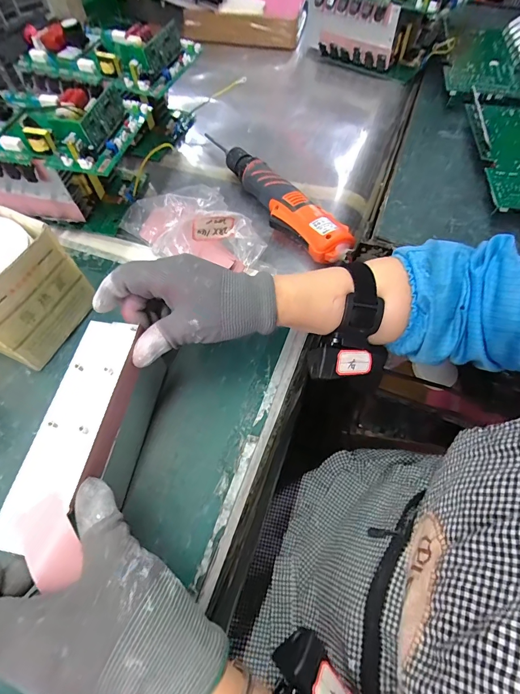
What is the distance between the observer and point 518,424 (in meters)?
0.232

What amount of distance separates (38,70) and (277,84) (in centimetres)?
41.7

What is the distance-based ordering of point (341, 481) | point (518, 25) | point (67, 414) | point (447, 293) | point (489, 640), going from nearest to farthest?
point (489, 640), point (67, 414), point (447, 293), point (341, 481), point (518, 25)

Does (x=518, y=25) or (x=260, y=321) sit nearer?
(x=260, y=321)

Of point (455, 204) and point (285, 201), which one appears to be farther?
point (455, 204)

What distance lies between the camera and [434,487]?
0.897 feet

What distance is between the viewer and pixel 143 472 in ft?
1.038

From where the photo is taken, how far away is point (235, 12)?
64.0 centimetres

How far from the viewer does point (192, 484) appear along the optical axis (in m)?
0.308

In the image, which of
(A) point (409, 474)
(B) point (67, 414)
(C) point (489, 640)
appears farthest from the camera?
(A) point (409, 474)

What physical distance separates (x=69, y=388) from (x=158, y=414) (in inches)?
3.70

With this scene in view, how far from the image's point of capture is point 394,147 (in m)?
0.530

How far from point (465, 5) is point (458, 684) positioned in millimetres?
891

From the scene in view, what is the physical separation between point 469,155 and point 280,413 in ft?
1.671

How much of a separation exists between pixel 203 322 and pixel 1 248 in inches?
8.13

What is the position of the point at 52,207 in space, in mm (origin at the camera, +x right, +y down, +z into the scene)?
(-260, -175, 442)

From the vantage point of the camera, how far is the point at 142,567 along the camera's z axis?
21.0cm

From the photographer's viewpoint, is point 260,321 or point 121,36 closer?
point 260,321

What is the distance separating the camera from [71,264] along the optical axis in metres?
0.354

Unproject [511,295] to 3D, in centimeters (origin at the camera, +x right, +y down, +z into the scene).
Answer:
(19.4, -4.0, 27.1)

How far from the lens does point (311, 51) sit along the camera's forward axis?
0.636 m

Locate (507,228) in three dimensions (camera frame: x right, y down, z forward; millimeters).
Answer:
(317, -152, 451)

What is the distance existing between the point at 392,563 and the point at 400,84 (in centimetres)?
71.5
